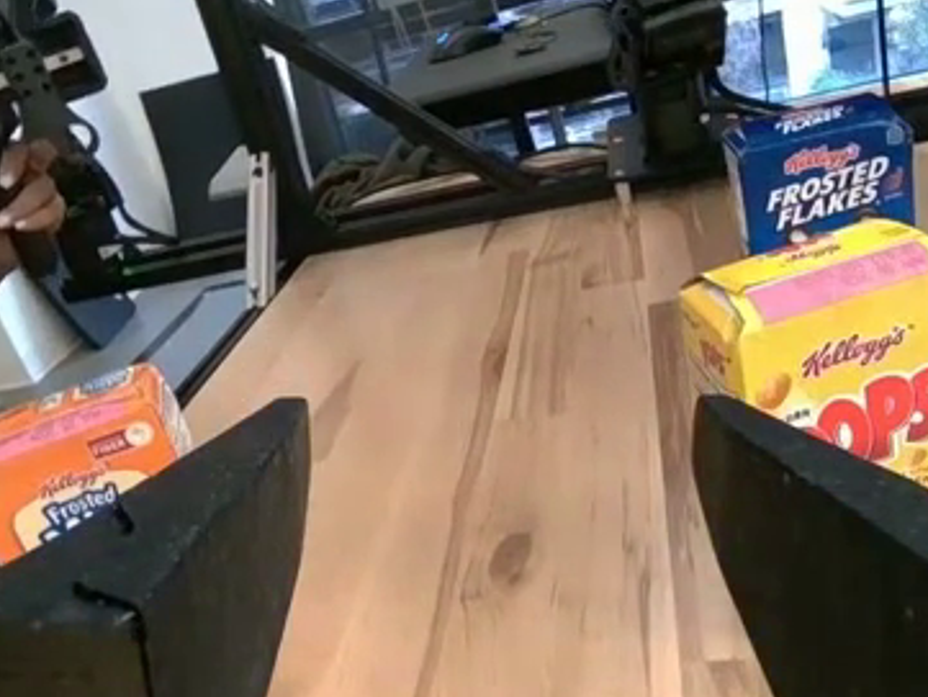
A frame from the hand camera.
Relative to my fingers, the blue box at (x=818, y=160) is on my right.
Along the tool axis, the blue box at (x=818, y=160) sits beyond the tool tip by 27.6 centimeters.
